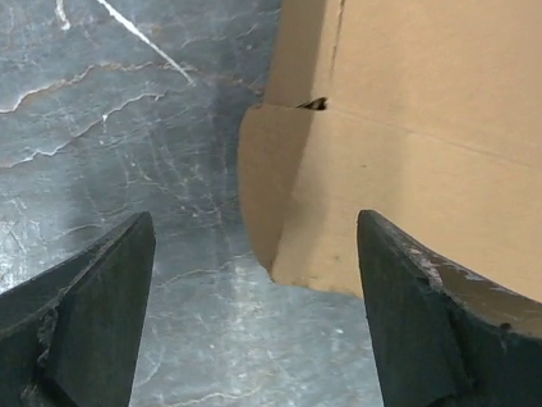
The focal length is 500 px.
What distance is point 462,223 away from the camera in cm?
18.0

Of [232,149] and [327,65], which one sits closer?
[327,65]

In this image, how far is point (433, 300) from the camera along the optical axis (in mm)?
88

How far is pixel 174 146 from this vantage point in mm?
204

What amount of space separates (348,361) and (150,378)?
3.40 inches

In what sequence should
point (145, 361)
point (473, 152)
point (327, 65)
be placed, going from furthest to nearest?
point (145, 361)
point (473, 152)
point (327, 65)

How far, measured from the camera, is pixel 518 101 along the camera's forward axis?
185mm

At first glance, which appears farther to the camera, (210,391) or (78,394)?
(210,391)

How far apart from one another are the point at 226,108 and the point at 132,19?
0.05m

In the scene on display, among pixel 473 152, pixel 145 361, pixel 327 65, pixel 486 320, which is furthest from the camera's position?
pixel 145 361

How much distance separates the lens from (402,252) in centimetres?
11.1

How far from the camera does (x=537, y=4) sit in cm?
18.8

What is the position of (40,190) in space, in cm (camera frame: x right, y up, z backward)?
(-8.8, 0.5, -18.8)

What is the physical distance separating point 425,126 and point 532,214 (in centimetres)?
5.8

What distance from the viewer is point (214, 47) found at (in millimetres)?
210

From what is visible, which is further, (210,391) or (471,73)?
(210,391)

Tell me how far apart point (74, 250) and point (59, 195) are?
2.2cm

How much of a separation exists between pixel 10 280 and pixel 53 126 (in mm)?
60

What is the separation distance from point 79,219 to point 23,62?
0.07 m

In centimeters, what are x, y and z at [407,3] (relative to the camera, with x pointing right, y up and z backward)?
(4.7, 6.9, -16.8)

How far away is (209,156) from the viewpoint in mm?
209

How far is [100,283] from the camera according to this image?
0.334ft

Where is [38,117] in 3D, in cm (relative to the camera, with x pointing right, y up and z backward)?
(-9.0, 3.3, -18.7)
